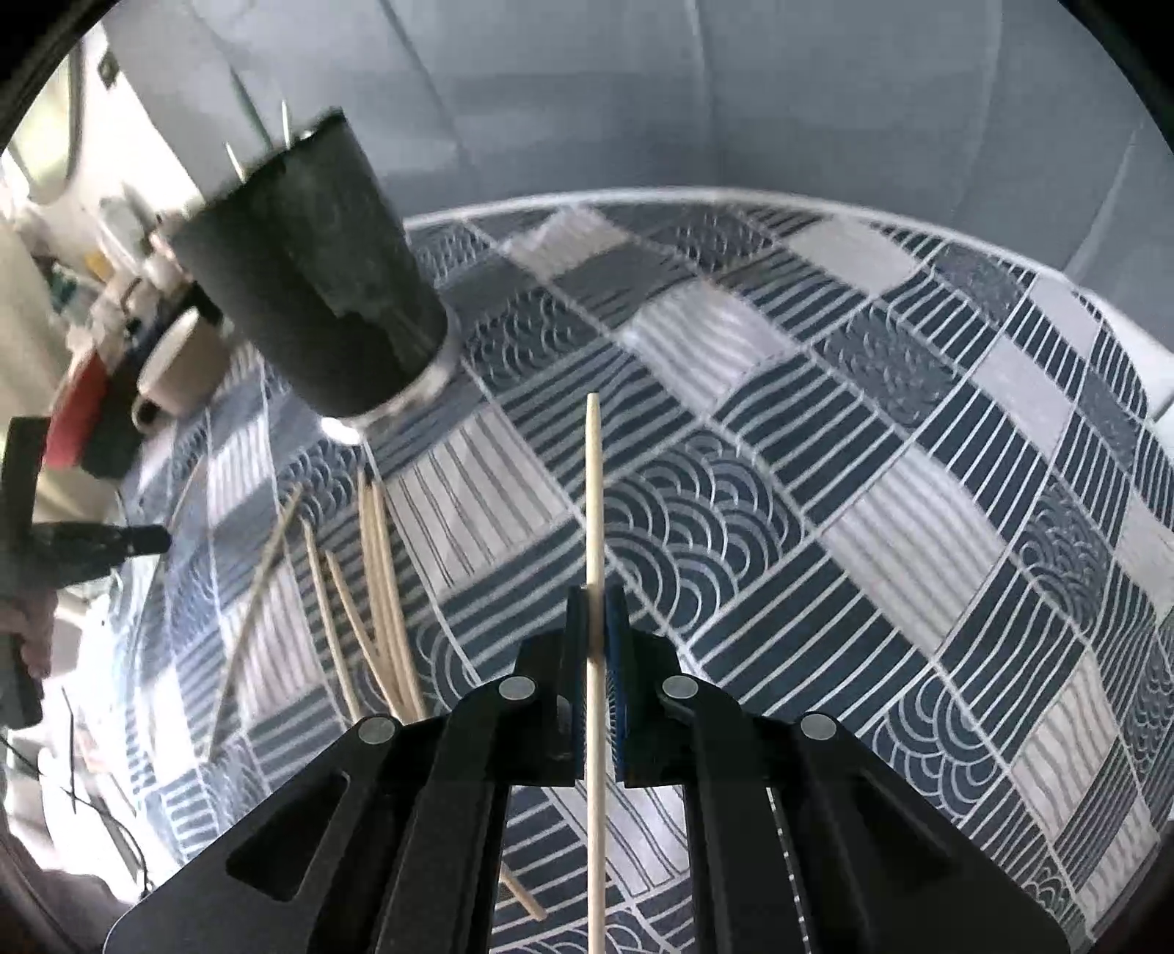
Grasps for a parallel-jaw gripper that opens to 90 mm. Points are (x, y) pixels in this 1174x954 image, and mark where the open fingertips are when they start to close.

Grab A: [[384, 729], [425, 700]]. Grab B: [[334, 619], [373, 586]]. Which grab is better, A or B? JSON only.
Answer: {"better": "B", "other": "slips"}

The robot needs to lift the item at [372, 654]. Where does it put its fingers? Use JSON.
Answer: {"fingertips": [[345, 643], [383, 614]]}

